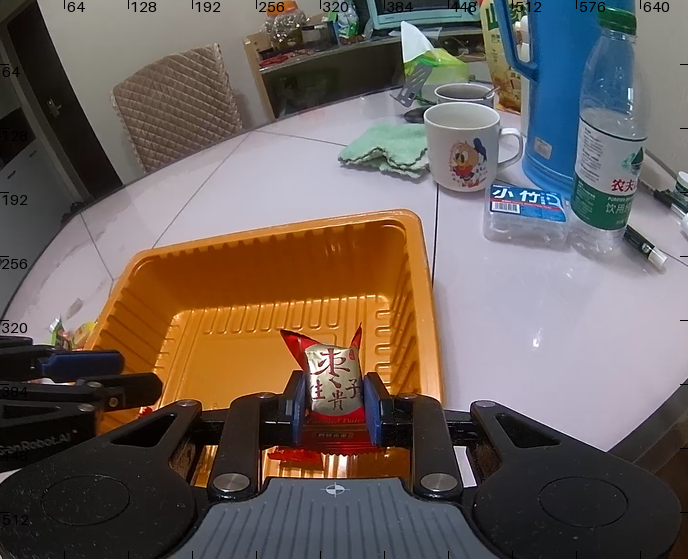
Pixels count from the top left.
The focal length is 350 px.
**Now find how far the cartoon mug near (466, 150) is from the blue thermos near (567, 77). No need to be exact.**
0.14m.

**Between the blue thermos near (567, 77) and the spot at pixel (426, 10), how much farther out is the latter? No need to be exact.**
0.71m.

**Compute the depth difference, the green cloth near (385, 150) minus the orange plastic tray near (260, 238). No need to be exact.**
0.14m.

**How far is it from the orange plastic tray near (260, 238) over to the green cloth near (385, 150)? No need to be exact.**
0.22m.

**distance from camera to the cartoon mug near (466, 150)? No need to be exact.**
0.33m.

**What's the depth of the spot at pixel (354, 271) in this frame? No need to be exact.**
0.29m.

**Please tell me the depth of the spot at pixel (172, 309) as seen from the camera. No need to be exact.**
0.33m.

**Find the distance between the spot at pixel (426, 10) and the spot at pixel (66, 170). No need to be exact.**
3.13m.

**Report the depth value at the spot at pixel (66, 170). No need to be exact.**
2.37m.

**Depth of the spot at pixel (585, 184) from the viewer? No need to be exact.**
0.25m.

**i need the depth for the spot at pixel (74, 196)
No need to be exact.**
2.53m.

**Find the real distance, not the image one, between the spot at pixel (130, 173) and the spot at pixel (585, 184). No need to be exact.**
1.69m.

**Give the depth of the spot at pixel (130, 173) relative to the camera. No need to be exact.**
1.37m.

